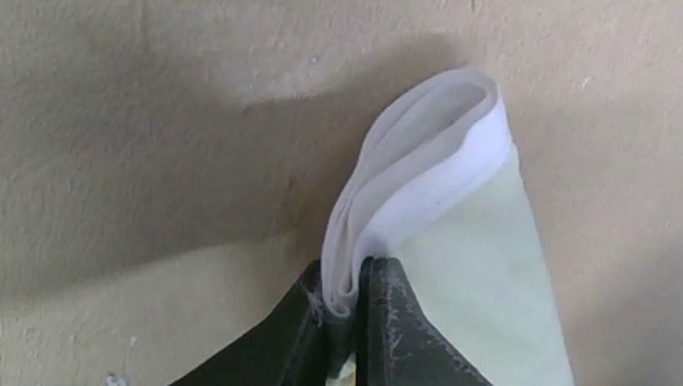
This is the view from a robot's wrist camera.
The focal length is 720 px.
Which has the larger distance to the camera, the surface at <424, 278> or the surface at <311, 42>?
the surface at <424, 278>

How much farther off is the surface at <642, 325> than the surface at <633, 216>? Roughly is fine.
3 centimetres

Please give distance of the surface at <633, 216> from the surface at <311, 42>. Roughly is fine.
14 centimetres

